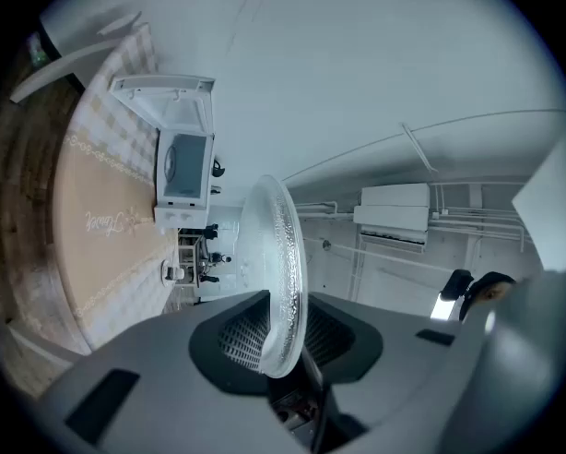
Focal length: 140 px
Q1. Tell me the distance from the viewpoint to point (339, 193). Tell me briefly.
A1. 2.61 m.

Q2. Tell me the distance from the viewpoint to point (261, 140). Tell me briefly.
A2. 1.15 m.

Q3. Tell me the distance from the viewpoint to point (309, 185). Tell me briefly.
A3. 2.66 m.

